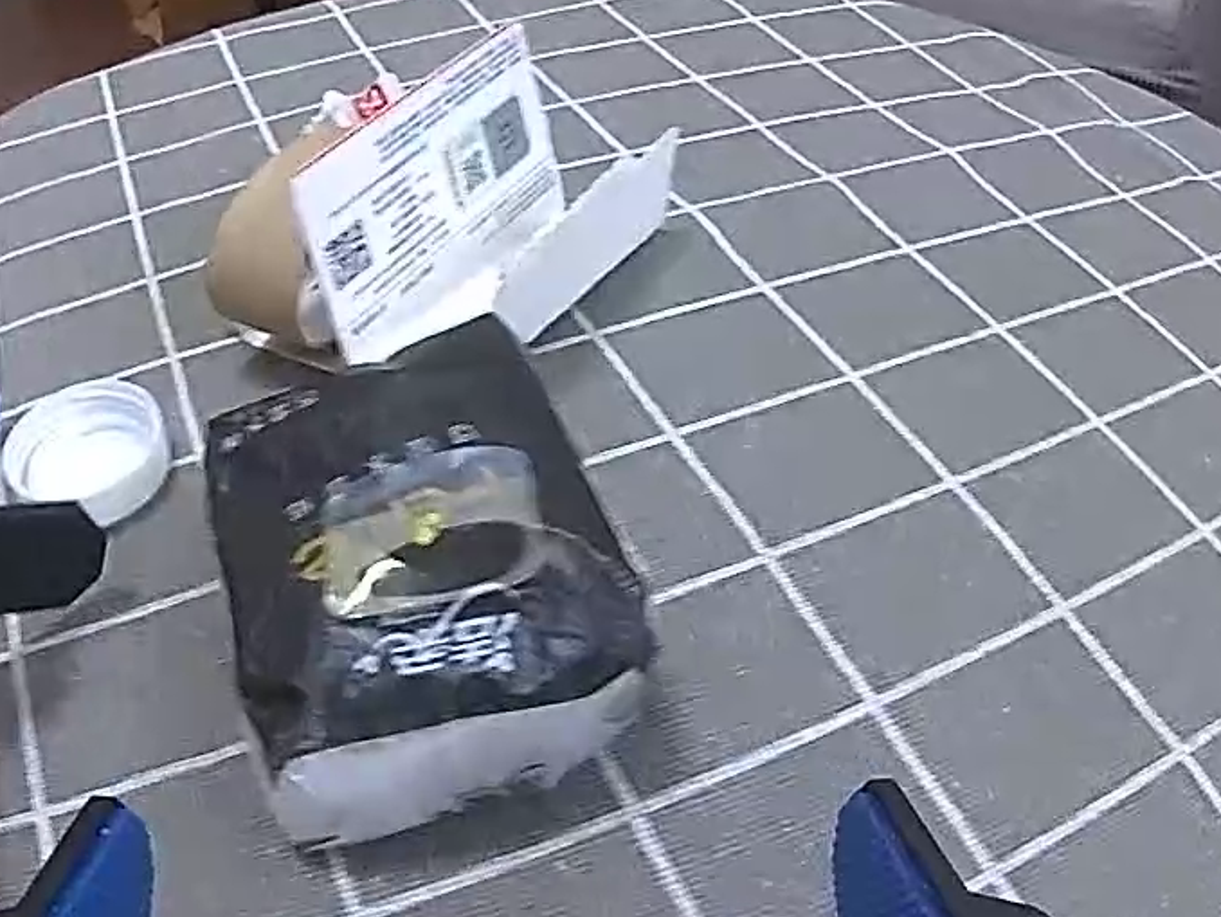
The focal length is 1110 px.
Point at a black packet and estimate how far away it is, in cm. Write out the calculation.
Pixel: (425, 586)
Opposite edges: (231, 655), (603, 519)
Size in pixels = sqrt((603 - 231)^2 + (655 - 519)^2) = 396 px
Physical size: about 5.3 cm
Depth = focal length * physical size / size in pixels = 1110 * 5.3 / 396 = 14.9 cm
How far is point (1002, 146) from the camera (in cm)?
27.1
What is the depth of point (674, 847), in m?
0.145
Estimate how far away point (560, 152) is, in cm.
27.3
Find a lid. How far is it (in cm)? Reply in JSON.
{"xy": [89, 449], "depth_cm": 19.9}
